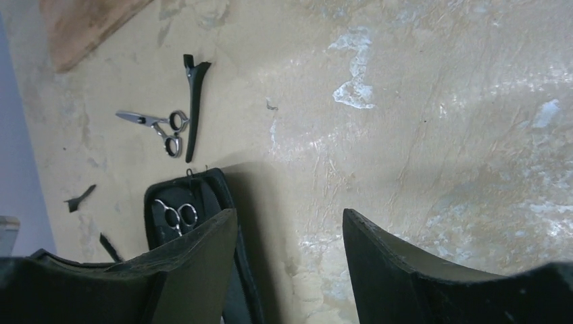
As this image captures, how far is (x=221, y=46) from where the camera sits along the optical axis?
0.926 feet

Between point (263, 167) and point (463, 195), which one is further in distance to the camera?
point (263, 167)

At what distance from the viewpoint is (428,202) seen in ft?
0.65

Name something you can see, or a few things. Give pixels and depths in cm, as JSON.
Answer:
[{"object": "case", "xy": [226, 196], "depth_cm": 28.4}]

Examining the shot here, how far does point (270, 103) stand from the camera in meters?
0.26

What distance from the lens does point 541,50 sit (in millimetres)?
155

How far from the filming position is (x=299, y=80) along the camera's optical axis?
24.1 centimetres

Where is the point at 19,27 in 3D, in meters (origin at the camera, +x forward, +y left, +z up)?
(0.572, 0.535, 0.273)

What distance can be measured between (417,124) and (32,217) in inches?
32.19

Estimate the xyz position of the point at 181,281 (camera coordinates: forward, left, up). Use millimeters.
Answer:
(74, 28, -29)

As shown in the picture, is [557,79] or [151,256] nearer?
[151,256]

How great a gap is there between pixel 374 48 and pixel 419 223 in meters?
0.13

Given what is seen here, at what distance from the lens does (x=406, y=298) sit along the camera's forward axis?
0.07 m

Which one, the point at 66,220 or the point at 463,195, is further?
the point at 66,220

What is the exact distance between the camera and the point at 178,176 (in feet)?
1.16

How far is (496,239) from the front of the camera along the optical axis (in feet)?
0.59

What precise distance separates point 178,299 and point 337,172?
0.18 m

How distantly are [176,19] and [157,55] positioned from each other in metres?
0.05
